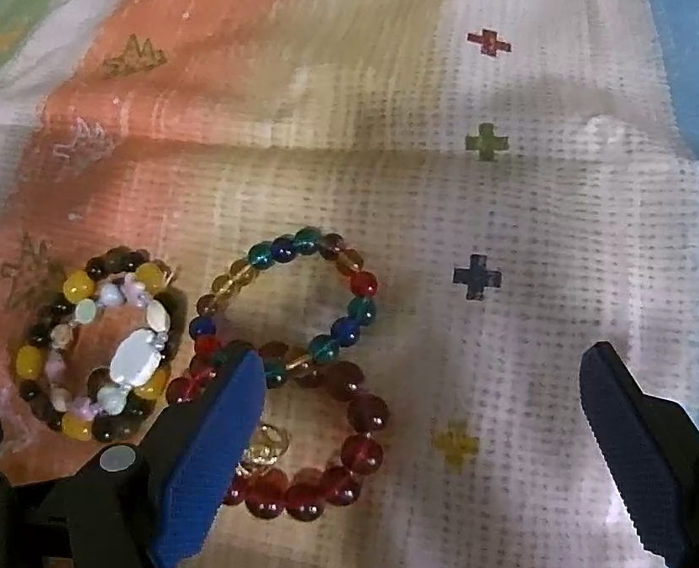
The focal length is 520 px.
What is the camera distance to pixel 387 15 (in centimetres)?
22.2

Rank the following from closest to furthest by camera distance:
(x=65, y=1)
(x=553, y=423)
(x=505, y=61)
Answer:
(x=553, y=423), (x=505, y=61), (x=65, y=1)

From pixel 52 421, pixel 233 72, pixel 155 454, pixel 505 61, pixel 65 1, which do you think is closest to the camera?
pixel 155 454

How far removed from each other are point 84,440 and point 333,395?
0.103 meters

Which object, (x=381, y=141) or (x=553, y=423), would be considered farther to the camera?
(x=381, y=141)

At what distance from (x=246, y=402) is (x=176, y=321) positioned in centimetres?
8.9

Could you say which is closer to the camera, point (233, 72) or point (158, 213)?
point (158, 213)

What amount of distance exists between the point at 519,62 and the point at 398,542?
0.632ft

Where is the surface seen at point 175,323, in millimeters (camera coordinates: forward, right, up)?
(187, -66, -16)

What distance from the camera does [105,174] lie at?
21.6 centimetres

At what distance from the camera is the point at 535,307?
0.535ft

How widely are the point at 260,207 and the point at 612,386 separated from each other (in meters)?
0.143

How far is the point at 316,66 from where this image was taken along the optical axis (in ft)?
0.708

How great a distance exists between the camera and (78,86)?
242mm

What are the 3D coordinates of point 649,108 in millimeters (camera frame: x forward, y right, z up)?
(181, 124, 72)

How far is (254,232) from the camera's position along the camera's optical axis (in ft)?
0.633

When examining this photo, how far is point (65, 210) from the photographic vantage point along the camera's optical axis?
213mm

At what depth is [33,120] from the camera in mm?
238

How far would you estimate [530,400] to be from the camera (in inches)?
6.06

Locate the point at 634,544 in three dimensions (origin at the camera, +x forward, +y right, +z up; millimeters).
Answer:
(131, 86, -87)

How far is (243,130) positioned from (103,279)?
0.086 metres

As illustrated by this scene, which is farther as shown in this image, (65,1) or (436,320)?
(65,1)

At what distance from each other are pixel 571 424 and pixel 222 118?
0.184 metres
